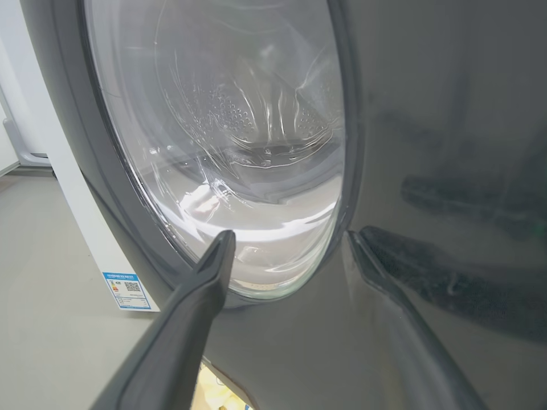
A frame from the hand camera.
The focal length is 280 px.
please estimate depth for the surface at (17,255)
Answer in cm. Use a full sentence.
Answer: In this image, the depth of the surface at (17,255) is roughly 74.5 centimetres.
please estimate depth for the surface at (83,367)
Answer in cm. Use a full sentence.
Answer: In this image, the depth of the surface at (83,367) is roughly 51.0 centimetres.
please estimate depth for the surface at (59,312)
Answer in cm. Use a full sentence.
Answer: In this image, the depth of the surface at (59,312) is roughly 60.5 centimetres.
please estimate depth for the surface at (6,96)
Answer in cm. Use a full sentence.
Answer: In this image, the depth of the surface at (6,96) is roughly 97.9 centimetres.
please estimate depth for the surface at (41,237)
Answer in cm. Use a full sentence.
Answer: In this image, the depth of the surface at (41,237) is roughly 81.1 centimetres.
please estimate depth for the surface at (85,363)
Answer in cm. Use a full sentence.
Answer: In this image, the depth of the surface at (85,363) is roughly 51.6 centimetres.
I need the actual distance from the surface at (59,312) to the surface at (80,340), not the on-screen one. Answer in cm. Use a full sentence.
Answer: The 3D distance between the surface at (59,312) and the surface at (80,340) comes to 10.2 centimetres.
